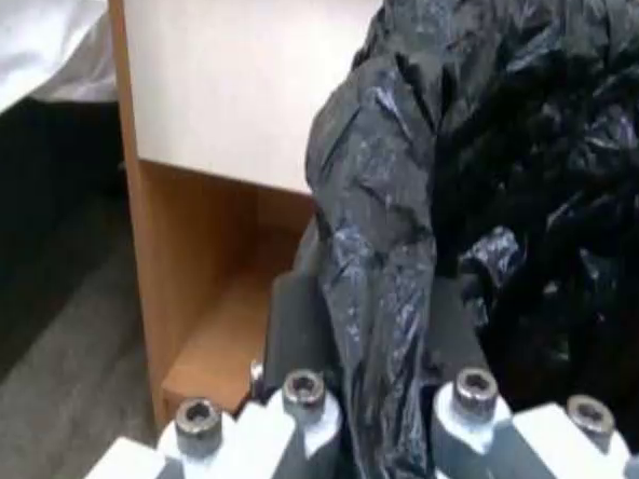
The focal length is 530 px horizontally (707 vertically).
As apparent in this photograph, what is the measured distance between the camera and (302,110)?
1.325 ft

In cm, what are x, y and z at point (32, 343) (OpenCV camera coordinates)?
(-39.3, 10.7, 70.3)

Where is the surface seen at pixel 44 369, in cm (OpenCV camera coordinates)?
(-36.1, 12.8, 67.4)

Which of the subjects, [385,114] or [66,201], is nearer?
[385,114]

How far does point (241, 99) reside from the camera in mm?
414

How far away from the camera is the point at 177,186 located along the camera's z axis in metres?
0.538

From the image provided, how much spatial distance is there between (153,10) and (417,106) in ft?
1.074

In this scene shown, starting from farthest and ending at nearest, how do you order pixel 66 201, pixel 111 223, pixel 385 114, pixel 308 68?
1. pixel 111 223
2. pixel 66 201
3. pixel 308 68
4. pixel 385 114

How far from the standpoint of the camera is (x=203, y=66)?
41.2 centimetres

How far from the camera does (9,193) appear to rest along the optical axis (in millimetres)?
461

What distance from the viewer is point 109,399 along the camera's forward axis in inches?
25.29

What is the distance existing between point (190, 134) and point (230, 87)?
0.170 feet

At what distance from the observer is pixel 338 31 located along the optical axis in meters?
0.373

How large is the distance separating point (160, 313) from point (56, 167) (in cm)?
15.1

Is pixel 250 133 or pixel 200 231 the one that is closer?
pixel 250 133

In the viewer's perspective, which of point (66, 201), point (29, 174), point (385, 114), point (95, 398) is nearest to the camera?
point (385, 114)

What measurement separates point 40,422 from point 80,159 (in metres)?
0.248

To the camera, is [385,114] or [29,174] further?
[29,174]

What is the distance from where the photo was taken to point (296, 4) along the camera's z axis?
37.4 centimetres

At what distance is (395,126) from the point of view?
0.424ft

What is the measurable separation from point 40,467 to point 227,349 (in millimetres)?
230

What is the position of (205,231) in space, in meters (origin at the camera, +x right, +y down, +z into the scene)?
(-0.135, -0.007, 0.621)

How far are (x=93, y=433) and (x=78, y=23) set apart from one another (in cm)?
39.1
